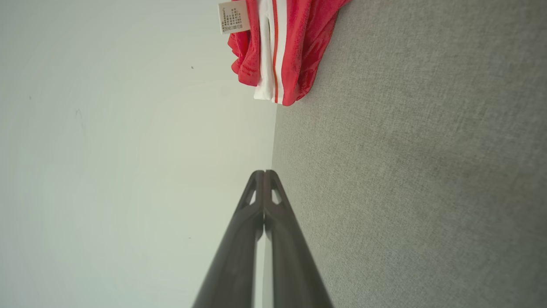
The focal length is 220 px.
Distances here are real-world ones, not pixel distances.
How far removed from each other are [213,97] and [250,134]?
139 mm

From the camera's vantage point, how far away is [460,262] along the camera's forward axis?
0.100 metres

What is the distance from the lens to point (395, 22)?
14.1 centimetres

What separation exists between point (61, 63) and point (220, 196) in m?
0.525

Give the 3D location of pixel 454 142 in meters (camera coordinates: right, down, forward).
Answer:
(0.089, -0.006, 0.105)

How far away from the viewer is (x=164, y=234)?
0.705 metres

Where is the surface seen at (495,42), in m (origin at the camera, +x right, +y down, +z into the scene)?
(0.092, -0.047, 0.089)

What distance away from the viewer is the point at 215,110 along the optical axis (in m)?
0.602

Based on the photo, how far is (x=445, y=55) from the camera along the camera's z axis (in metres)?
0.110

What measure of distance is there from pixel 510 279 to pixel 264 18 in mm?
245

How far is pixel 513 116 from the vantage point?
0.274 feet

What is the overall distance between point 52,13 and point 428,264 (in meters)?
0.801

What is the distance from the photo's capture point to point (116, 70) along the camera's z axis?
1.788 feet

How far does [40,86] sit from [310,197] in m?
0.725

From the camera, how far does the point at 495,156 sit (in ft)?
0.293

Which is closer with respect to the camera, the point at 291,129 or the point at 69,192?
the point at 291,129

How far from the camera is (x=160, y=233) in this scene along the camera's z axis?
70.3 centimetres

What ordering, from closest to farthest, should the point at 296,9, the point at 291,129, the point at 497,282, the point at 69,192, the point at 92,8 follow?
the point at 497,282 → the point at 296,9 → the point at 291,129 → the point at 92,8 → the point at 69,192

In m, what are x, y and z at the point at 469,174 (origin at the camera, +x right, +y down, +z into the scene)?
(0.092, 0.009, 0.099)

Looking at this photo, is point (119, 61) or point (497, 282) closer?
point (497, 282)

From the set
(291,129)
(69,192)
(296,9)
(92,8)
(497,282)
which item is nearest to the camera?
(497,282)

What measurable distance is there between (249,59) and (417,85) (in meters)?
0.171
